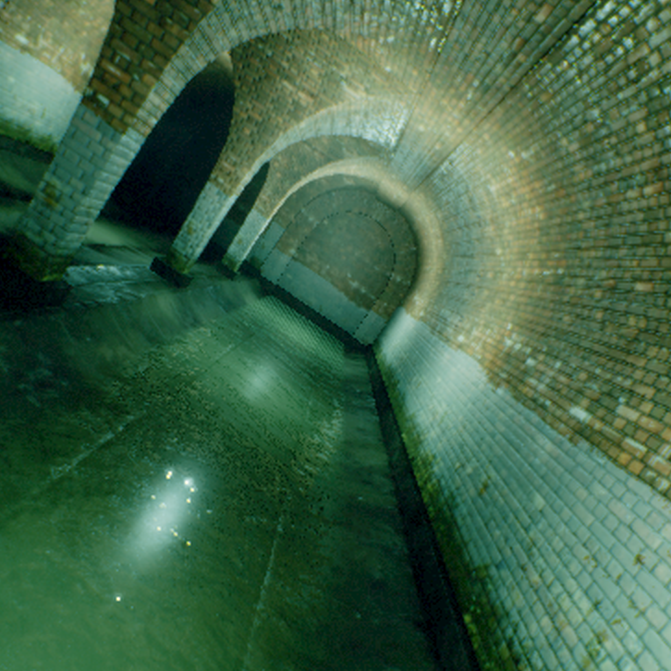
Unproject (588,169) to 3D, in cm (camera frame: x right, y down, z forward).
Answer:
(233, -152, 575)

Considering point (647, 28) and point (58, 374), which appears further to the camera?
point (58, 374)

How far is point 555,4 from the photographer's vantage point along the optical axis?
14.4 ft

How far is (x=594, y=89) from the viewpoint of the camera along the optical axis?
506cm

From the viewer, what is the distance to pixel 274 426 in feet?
27.5

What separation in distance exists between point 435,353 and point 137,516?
740 centimetres

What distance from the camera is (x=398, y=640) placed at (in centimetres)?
434

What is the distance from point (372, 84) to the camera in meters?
8.64

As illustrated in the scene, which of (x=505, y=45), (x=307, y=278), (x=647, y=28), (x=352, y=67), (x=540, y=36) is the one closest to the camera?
(x=647, y=28)

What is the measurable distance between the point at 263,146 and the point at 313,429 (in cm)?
477

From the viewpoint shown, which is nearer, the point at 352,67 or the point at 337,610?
the point at 337,610

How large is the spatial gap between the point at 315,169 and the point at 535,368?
9.77 m

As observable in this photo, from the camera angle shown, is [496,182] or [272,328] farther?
[272,328]

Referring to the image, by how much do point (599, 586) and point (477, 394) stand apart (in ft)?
13.3

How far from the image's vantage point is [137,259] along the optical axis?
12.0 m

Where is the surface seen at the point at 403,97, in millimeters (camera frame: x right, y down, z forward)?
(927, -3297, 8561)

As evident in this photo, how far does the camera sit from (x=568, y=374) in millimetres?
5499

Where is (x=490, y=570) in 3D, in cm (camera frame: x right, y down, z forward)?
(121, 186, 463)

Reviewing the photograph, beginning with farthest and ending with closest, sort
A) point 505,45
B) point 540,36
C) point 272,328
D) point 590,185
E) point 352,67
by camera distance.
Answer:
point 272,328 > point 352,67 > point 590,185 > point 505,45 > point 540,36

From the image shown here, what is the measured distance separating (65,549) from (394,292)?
56.3 feet

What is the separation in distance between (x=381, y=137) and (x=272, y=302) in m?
8.76

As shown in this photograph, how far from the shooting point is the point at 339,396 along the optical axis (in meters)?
12.1

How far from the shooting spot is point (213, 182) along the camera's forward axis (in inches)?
402
